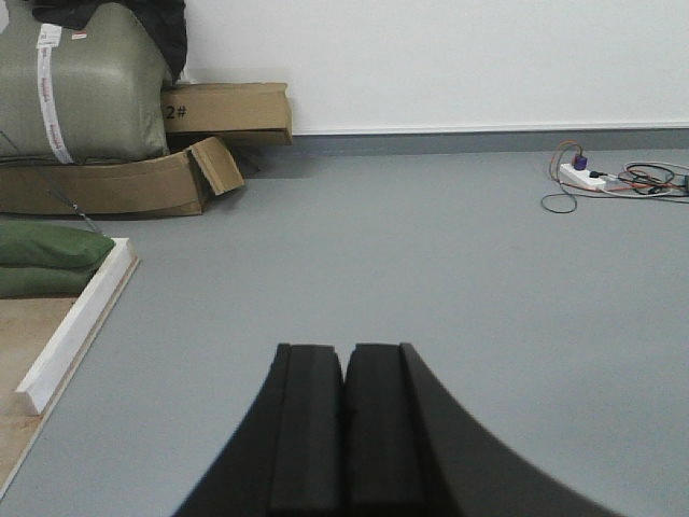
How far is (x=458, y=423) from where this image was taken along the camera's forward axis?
9.6cm

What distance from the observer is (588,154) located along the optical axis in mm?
2449

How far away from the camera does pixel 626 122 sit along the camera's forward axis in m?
2.434

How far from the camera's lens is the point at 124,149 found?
1846mm

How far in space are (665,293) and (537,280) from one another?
356mm

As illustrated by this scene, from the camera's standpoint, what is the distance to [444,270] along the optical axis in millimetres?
1708

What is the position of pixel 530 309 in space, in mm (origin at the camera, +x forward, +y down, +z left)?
(1534, 195, -532)

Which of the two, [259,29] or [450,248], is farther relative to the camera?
[259,29]

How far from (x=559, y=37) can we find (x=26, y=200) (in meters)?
2.196

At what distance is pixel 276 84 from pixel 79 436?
5.174 ft

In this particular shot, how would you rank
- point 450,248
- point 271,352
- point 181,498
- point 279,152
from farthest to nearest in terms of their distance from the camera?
1. point 279,152
2. point 450,248
3. point 271,352
4. point 181,498

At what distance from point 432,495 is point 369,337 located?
1.346m

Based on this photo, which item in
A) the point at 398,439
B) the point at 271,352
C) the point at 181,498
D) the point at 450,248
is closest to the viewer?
the point at 398,439

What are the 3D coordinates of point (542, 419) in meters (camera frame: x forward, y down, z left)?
(1.208, 0.399, -0.444)

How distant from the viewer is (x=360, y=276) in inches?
66.53

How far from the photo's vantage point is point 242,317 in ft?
5.034

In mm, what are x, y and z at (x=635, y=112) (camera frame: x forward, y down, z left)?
(2412, -578, -1305)

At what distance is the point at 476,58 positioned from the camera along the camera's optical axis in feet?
7.478

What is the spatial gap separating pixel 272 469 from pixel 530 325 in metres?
1.498

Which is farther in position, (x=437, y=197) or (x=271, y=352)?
(x=437, y=197)

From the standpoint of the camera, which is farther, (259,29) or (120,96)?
(259,29)

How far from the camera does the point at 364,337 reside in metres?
1.413

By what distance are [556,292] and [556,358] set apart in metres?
0.286
